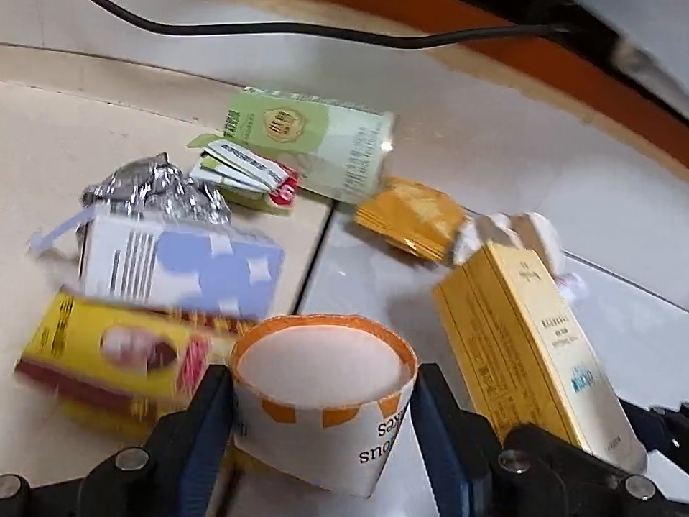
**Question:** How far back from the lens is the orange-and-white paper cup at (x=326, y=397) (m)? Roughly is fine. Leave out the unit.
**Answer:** 0.11

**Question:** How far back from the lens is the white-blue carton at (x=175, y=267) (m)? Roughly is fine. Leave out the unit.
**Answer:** 0.17

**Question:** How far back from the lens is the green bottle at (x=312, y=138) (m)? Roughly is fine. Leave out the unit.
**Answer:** 0.26

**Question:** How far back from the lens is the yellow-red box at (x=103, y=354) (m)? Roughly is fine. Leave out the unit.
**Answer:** 0.16

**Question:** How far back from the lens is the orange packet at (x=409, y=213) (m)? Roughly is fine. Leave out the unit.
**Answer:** 0.25

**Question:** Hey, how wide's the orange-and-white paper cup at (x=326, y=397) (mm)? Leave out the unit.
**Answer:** 47

